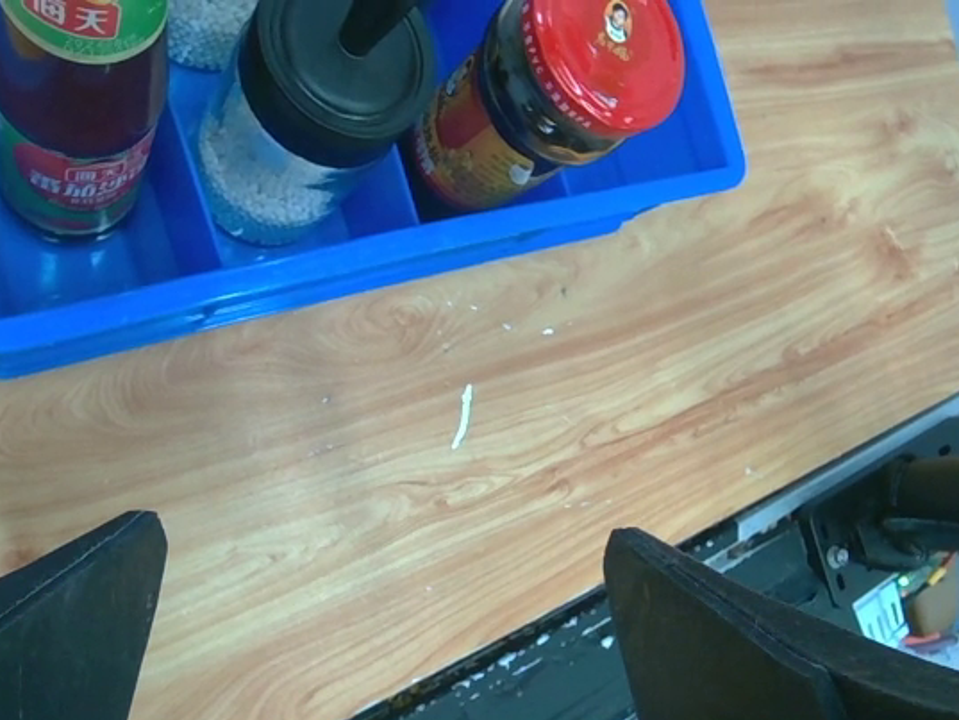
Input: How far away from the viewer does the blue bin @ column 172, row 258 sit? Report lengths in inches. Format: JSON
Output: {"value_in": 12.6}
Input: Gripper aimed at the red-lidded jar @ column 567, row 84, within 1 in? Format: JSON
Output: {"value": false}
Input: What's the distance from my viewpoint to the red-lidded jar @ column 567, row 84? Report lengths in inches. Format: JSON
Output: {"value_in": 9.7}
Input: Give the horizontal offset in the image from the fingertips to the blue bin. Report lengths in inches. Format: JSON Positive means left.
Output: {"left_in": 3.6}
